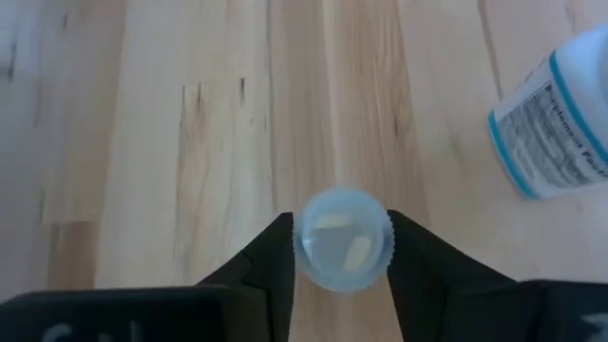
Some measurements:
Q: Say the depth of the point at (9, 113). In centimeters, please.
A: 19.7 centimeters
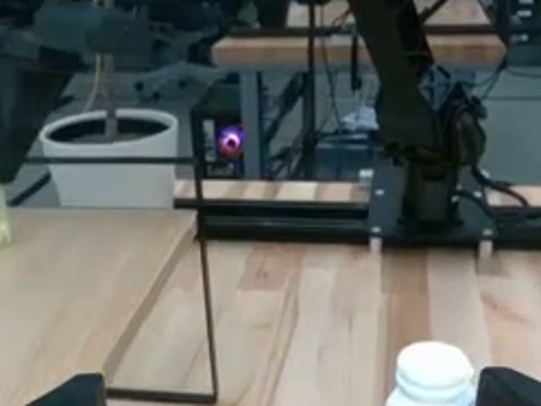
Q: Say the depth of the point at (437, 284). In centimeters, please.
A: 66.1 centimeters
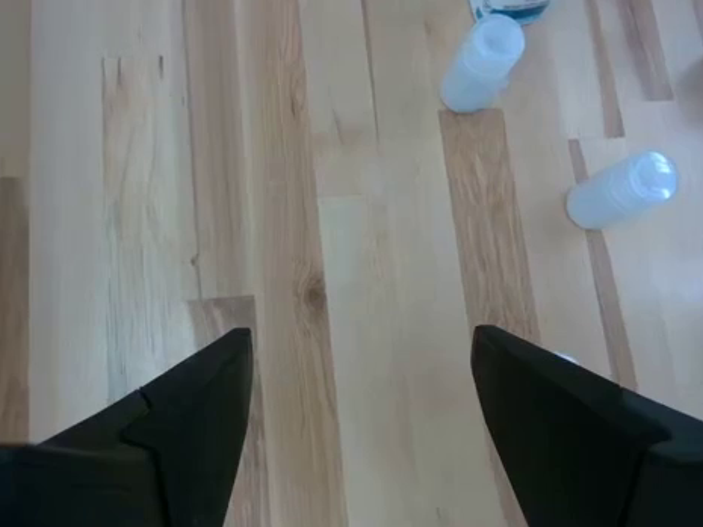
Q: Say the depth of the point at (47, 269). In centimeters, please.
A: 27.8 centimeters
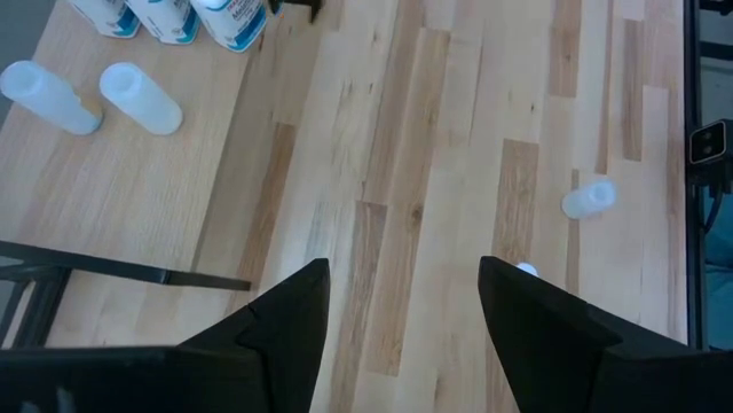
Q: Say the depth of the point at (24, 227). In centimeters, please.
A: 30.0 centimeters
